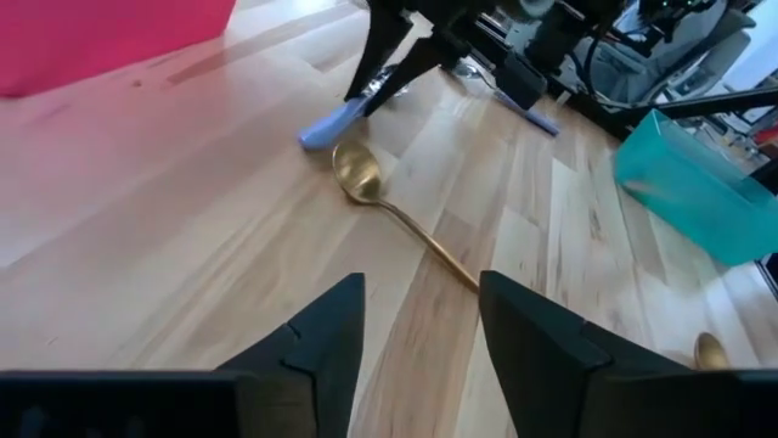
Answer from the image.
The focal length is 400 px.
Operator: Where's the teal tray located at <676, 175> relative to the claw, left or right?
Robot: Right
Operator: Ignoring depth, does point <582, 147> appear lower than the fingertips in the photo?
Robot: No
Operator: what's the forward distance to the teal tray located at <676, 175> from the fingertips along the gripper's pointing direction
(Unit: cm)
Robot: 31.4 centimeters
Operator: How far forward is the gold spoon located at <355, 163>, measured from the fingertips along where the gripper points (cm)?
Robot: 13.9 centimeters
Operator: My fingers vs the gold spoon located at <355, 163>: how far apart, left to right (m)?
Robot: Left: 0.032 meters
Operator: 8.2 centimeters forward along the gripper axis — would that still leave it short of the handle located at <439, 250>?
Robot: Yes
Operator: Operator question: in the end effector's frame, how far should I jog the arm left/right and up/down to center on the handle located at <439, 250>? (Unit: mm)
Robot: Right: 18 millimeters / down: 40 millimeters
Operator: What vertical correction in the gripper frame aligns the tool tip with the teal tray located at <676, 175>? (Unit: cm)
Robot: Down: 4.0 centimeters
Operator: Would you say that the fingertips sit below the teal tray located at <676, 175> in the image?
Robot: Yes
